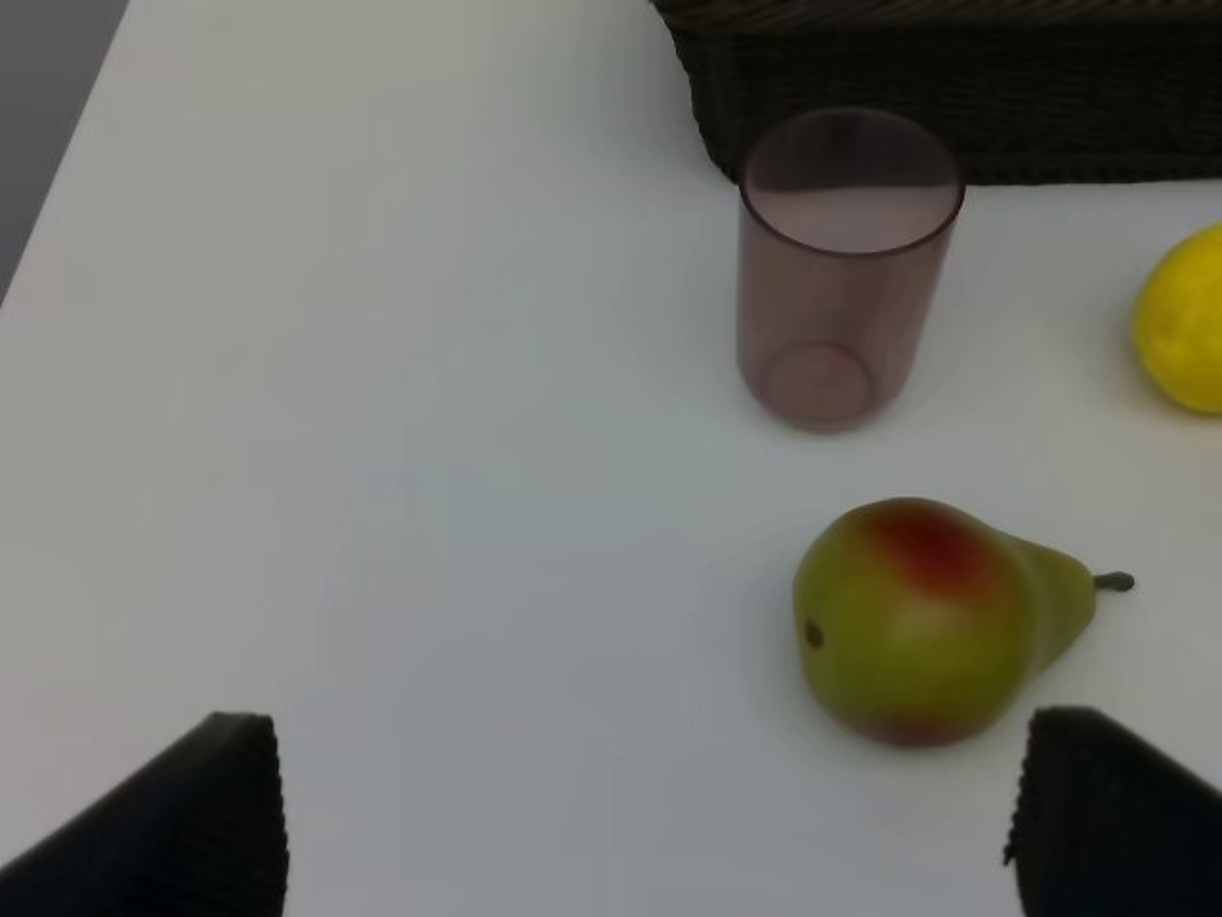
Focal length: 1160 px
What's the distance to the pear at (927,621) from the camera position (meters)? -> I'd estimate 0.276 m.
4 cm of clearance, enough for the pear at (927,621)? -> No
